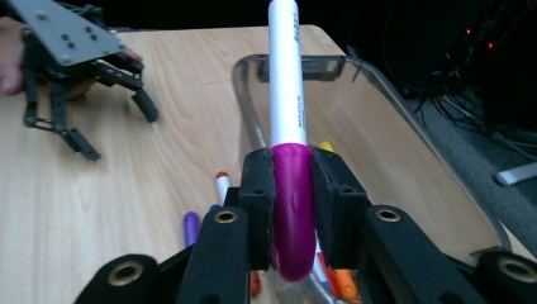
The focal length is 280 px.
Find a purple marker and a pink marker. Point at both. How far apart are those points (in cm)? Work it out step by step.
Purple marker: at (190, 219), depth ≈ 27.4 cm
Pink marker: at (293, 250), depth ≈ 9.0 cm
Difference in the image plane ≈ 9.2 cm
Depth difference = 27.4 − 9.0 = 18.4 cm
Straight-line distance = √(difference in the image plane² + depth difference²) = √(9.2² + 18.4²) = 20.6 cm
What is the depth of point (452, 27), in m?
1.31
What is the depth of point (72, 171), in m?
0.29
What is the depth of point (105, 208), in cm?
27.8
